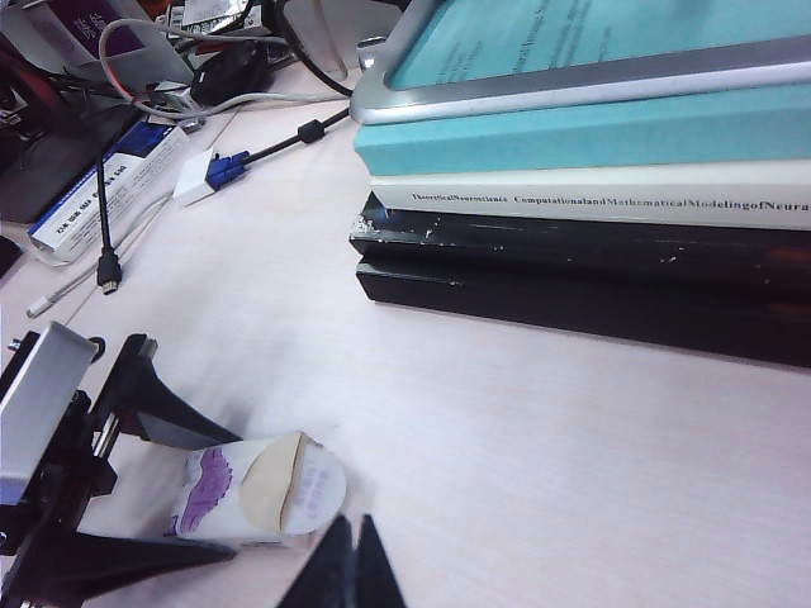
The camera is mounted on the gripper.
the packet side-to-side offset: left: 2.8 in
the packet range from camera: 11.3 in
